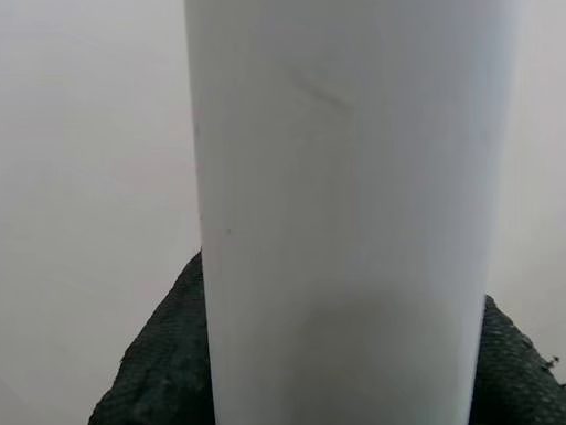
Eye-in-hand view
(1) Estimate, in the real 3D scene, the distance from the held leg seen at (351, 211) to the spot at (246, 81). Measure in mm. Number only.
Solution: 23
(2) I want to know how far the held leg seen at (351, 211) is from the camera. Measure in mm. Number only.
Solution: 62
(3) How far is the spot at (291, 165) from me, looking through this camera? Measure in mm. Number only.
Solution: 62
(4) What is the depth value of the spot at (344, 220)? Measure in mm. Number only.
Solution: 62
(5) What's the straight distance from the spot at (344, 220) over to the spot at (402, 87)? Measure in mm. Number only.
Solution: 19
(6) depth from camera for the spot at (361, 159)
Measure in mm. Number only.
Solution: 61
(7) Compute the depth of the spot at (246, 81) in camera coordinates. Measure in mm. Number only.
Solution: 60
